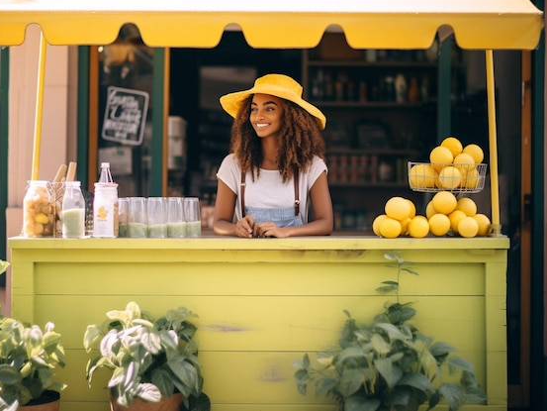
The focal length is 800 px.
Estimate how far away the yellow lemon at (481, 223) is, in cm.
390.0
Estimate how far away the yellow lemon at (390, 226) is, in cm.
382.8
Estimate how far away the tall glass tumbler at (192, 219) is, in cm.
394.1
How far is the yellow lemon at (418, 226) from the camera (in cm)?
383.0
